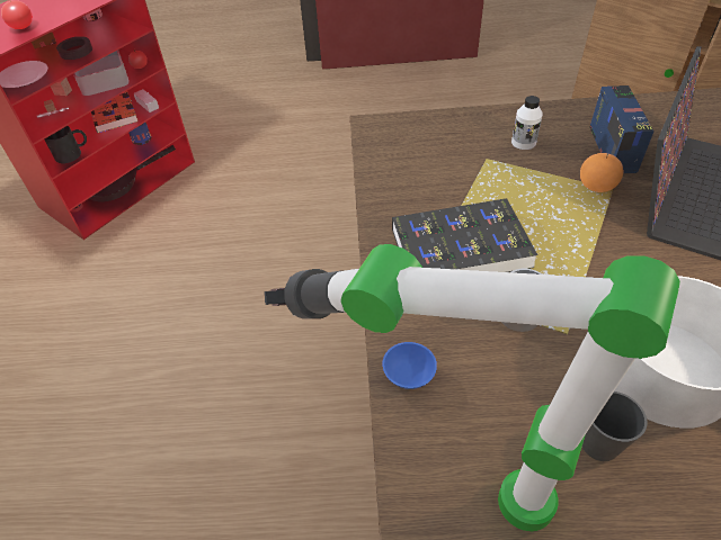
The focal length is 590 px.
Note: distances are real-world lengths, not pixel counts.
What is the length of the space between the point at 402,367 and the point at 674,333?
1.475 ft

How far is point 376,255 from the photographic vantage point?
0.547 metres

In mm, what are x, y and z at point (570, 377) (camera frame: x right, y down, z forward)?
(198, 102, 572)

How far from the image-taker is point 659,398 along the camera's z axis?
0.861m

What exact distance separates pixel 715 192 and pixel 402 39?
181.1cm

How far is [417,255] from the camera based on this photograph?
1.092m

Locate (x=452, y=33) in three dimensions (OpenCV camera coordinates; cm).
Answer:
(41.0, -106.6, 269.2)

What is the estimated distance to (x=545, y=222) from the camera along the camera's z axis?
46.70 inches

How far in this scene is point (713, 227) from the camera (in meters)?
1.145

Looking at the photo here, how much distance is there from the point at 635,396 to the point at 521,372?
0.542 ft

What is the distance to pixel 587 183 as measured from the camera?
1.213 metres

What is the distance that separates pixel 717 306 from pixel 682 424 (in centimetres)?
19.3

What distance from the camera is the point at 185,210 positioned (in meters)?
2.169

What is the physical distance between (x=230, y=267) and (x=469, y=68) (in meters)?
1.509

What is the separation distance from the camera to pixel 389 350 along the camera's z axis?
969mm

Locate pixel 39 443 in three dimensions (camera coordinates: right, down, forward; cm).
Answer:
(-87.0, 47.2, 156.9)

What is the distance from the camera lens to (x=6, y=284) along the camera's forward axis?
1960 mm
